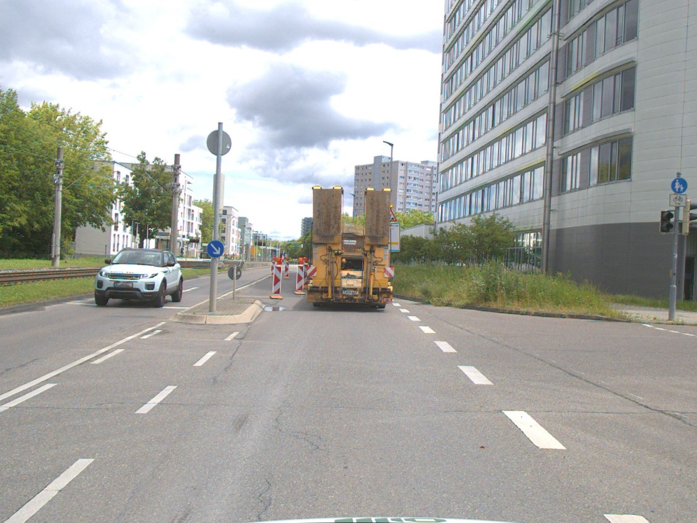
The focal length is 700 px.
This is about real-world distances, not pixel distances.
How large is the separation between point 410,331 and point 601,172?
24.8 meters

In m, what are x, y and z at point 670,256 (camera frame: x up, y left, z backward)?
(0.20, -14.77, -32.12)

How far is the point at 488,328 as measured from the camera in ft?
53.7

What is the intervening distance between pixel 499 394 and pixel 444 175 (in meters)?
70.8

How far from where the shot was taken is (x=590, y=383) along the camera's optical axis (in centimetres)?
914

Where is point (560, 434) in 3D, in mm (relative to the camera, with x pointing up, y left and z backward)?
(-1471, -1887, -6257)

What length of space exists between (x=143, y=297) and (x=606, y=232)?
24522 mm

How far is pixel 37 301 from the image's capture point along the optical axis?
62.4 feet

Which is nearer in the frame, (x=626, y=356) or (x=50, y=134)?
(x=626, y=356)

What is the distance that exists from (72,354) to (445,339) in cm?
682

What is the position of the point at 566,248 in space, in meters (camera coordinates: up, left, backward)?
(0.73, -12.64, -40.64)

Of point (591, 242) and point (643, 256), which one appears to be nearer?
point (643, 256)

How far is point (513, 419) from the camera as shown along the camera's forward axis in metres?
6.91

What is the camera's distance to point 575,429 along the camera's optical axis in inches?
261

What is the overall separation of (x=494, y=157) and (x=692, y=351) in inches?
1857

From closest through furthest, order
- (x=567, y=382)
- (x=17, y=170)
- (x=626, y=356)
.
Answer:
(x=567, y=382) < (x=626, y=356) < (x=17, y=170)

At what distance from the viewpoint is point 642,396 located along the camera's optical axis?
325 inches

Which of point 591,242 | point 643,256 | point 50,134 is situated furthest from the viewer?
point 50,134

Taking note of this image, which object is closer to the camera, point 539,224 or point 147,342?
point 147,342

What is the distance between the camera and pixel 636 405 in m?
7.85

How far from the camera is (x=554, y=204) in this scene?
141 feet

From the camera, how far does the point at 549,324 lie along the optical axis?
17668 millimetres

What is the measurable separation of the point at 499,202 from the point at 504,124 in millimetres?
5780
